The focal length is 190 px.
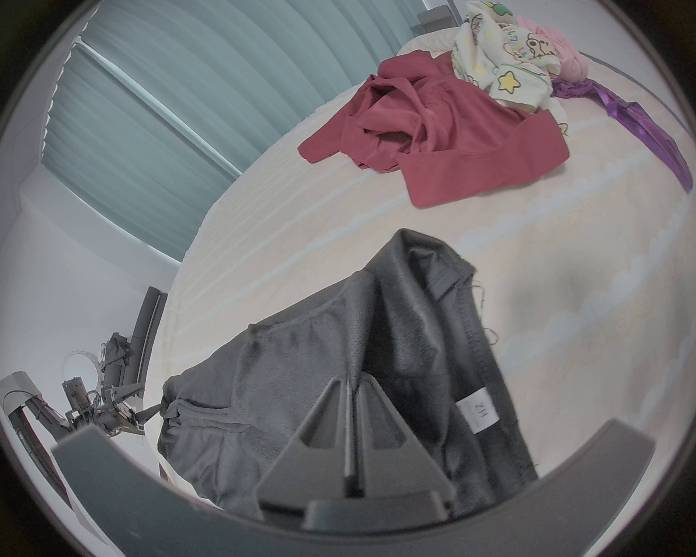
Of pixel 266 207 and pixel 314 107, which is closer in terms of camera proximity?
pixel 266 207

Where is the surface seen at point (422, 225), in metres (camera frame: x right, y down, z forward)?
(0.061, -0.043, 0.143)

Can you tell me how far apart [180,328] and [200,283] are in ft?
0.463

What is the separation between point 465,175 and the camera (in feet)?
0.361

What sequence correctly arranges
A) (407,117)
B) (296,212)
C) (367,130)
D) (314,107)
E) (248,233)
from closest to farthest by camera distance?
1. (407,117)
2. (367,130)
3. (296,212)
4. (248,233)
5. (314,107)

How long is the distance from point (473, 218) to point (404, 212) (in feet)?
0.197

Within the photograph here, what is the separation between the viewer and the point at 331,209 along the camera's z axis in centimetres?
22.4

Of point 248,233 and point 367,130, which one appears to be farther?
point 248,233

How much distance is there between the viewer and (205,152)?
3.505 ft

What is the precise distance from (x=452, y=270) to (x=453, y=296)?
16 mm

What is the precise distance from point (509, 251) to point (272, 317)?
204mm

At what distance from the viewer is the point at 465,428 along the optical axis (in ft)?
0.223

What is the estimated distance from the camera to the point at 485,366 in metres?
0.081

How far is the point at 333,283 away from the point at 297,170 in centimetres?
33.7

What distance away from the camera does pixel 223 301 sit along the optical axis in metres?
0.289

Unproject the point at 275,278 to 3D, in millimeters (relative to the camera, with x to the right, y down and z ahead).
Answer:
(-89, -1, 224)

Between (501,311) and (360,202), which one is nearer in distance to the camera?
(501,311)

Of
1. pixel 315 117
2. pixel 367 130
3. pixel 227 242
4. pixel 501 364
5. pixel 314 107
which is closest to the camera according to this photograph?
pixel 501 364

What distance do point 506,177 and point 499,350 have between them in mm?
117

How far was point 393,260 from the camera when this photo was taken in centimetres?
10.6

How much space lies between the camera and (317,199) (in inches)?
10.11

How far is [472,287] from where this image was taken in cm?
10.4

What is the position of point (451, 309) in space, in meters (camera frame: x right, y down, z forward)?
(0.062, 0.018, 0.102)
